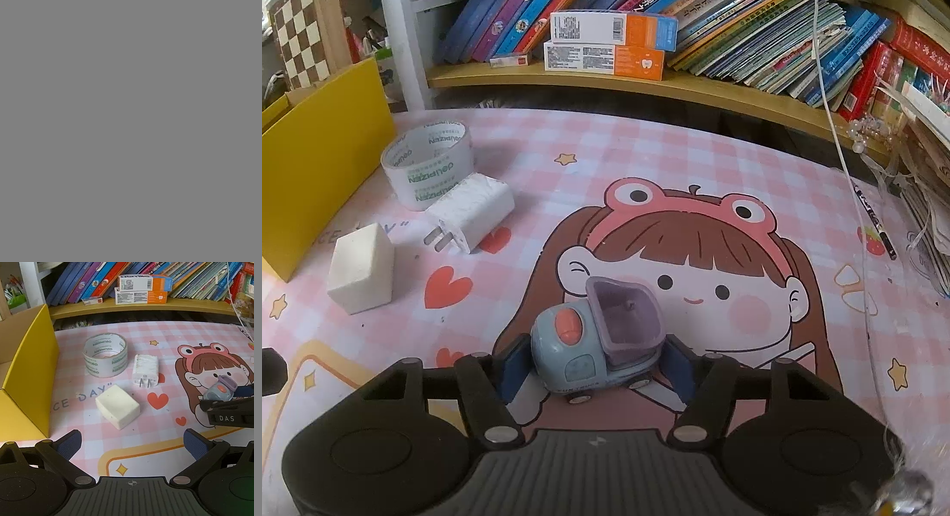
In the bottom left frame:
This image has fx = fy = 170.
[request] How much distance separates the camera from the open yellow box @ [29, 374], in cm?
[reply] Roughly 18.6cm.
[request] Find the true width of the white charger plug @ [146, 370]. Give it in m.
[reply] Roughly 0.042m.
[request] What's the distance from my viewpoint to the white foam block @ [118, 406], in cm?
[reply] Roughly 22.3cm.
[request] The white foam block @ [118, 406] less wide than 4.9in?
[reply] Yes.
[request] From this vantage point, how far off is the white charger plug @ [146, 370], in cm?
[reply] Roughly 27.1cm.
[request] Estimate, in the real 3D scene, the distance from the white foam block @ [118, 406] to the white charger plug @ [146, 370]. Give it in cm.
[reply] Roughly 8.2cm.
